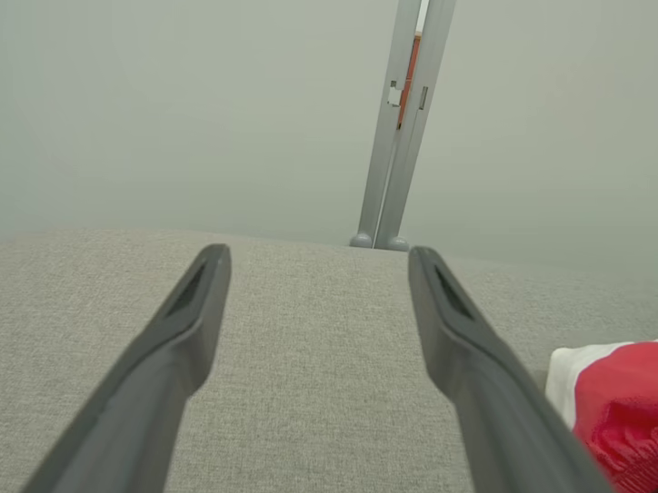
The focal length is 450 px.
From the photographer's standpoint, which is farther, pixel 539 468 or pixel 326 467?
pixel 326 467

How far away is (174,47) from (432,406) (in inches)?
23.99

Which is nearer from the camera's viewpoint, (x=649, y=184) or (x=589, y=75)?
(x=589, y=75)

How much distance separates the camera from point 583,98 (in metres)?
0.702

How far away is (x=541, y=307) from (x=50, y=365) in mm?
393

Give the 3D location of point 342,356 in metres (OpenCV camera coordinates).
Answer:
(0.009, 0.076, 0.310)

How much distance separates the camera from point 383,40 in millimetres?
652

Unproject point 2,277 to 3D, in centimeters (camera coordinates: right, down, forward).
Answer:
(-27.4, 2.6, 35.3)

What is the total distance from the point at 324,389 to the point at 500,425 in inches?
8.86

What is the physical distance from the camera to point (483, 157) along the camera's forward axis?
741 mm

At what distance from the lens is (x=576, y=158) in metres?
0.747

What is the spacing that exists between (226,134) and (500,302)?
1.613 ft

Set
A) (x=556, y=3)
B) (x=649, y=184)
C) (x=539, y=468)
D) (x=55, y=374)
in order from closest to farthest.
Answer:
(x=539, y=468) < (x=55, y=374) < (x=556, y=3) < (x=649, y=184)

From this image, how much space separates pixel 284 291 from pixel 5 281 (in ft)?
0.751

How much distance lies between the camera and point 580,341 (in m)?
0.366

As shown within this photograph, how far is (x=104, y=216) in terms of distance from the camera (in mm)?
754

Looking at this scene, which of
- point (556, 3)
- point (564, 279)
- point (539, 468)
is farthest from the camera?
point (556, 3)

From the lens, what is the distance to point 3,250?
40.1cm

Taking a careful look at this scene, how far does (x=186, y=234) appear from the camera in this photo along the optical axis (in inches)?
18.09

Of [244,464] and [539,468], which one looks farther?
[244,464]

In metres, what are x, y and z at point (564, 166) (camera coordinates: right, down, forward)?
(0.393, -0.134, 0.753)

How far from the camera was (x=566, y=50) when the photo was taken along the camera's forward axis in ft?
2.192

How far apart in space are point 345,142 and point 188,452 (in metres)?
0.571
